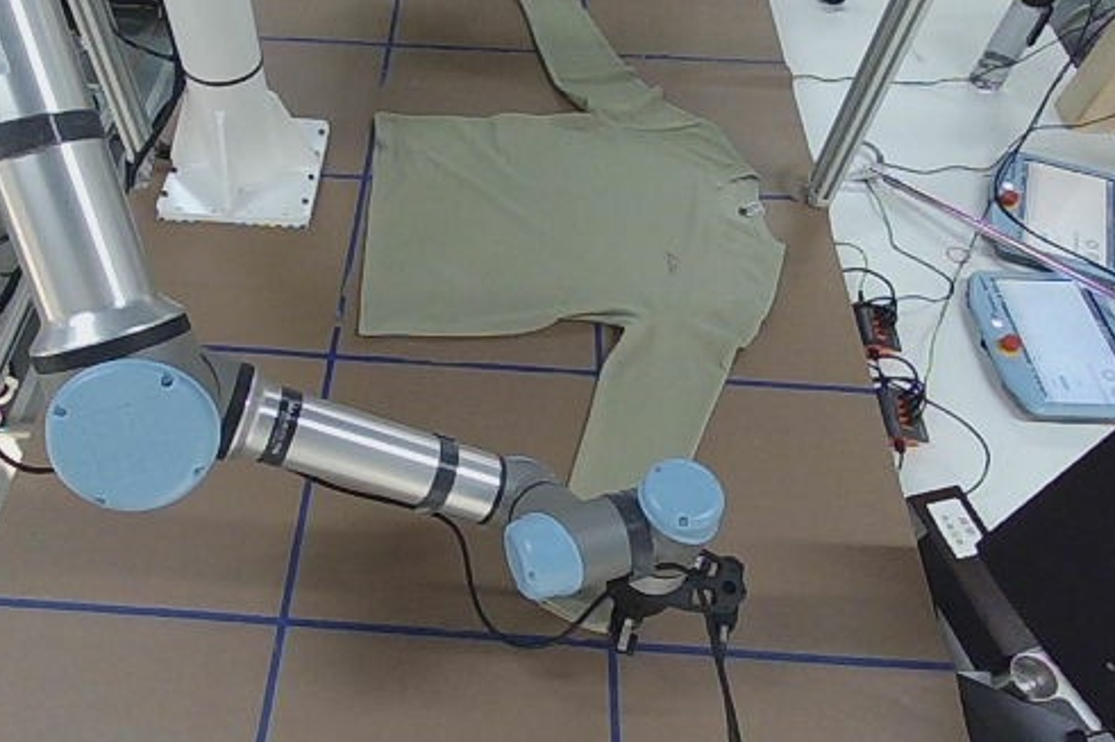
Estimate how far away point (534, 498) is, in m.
0.807
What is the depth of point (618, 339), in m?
1.256
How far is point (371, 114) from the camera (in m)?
1.576
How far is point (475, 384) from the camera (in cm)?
122.4
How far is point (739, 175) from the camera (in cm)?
147.1
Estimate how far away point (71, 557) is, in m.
1.066
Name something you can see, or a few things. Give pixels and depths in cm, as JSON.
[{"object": "clear water bottle", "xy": [1013, 35], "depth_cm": 183.4}, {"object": "black laptop", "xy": [1070, 588], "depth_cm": 89.7}]
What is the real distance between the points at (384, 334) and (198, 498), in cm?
36.2
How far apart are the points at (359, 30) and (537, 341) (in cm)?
87.4
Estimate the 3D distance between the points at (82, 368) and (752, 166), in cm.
126.8
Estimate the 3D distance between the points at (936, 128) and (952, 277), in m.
0.436
